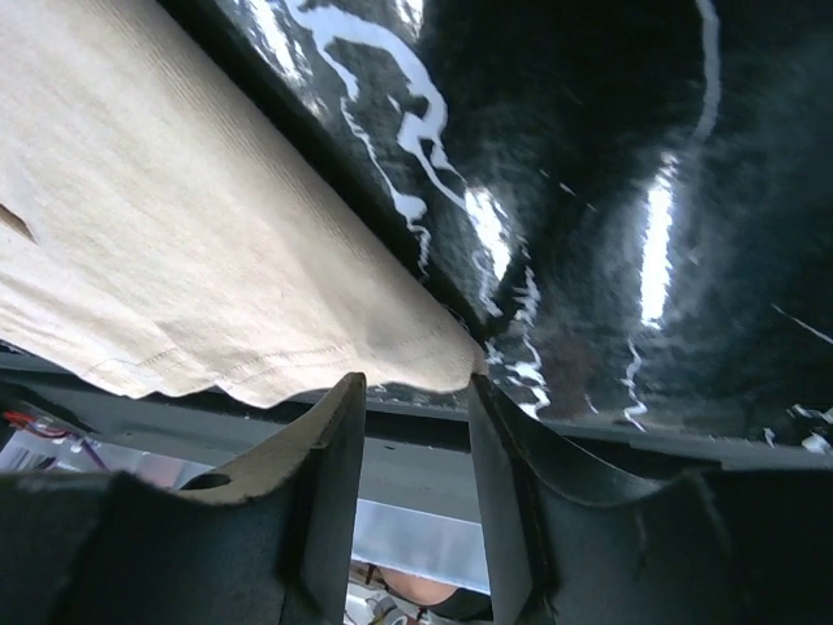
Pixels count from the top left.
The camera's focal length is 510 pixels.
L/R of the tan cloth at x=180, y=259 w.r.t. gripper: left
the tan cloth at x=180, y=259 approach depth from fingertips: 2.4cm
